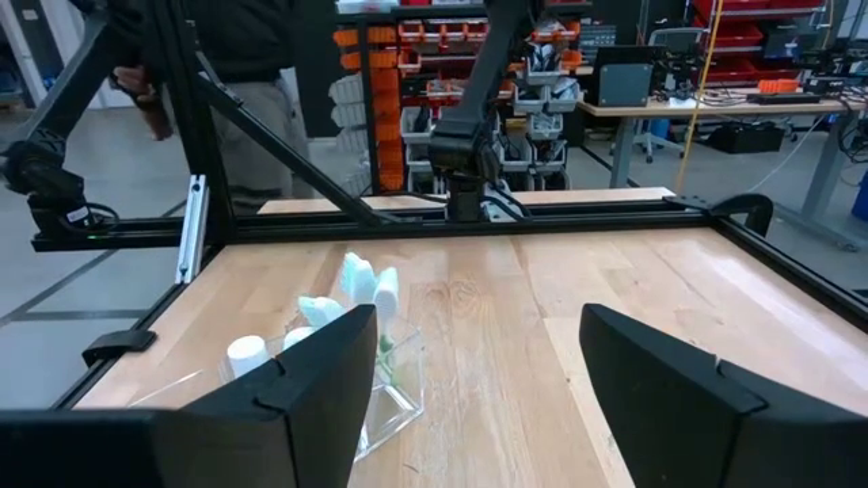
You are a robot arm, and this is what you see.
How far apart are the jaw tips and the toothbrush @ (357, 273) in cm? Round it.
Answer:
12 cm
